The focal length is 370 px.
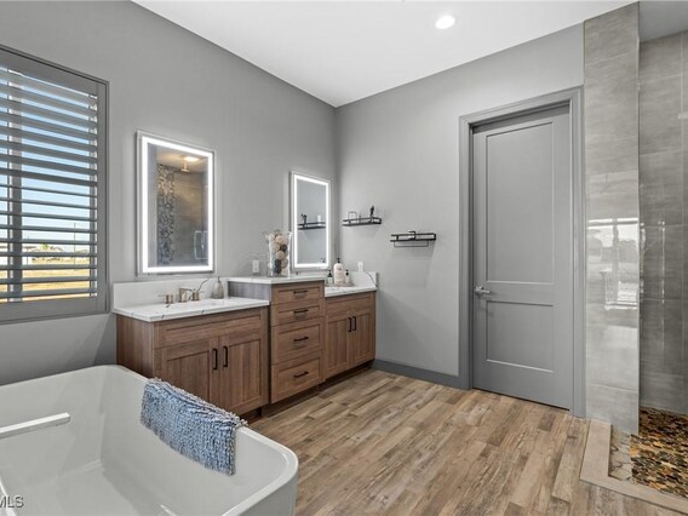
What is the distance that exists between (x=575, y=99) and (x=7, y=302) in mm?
3996

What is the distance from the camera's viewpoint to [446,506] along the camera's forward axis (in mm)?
1844

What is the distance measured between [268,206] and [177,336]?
163 cm

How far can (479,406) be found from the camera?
307 centimetres

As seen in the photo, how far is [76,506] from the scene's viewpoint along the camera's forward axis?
167cm

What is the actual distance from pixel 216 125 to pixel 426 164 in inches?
77.9

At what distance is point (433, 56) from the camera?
10.8 feet

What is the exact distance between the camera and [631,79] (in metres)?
2.63

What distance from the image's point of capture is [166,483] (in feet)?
5.65

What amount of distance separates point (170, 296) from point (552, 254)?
9.80 ft

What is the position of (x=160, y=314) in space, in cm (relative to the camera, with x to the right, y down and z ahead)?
(-108, 33, 213)

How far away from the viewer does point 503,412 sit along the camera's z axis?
295 centimetres

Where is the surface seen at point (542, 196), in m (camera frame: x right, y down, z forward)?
(1.63, -0.51, 3.14)

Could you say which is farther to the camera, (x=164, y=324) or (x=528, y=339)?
(x=528, y=339)

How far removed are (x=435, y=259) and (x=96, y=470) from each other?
9.78 feet

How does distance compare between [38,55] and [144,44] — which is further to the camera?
[144,44]

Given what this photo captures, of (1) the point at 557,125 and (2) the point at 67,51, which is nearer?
(2) the point at 67,51

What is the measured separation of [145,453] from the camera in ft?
6.05

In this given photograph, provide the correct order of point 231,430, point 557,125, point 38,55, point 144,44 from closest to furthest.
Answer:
1. point 231,430
2. point 38,55
3. point 144,44
4. point 557,125

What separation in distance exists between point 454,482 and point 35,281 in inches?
103

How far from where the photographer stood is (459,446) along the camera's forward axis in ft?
7.93

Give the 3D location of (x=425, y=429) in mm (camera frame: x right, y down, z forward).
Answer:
(571, 1207, 2640)

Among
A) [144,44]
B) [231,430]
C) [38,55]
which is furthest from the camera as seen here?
[144,44]
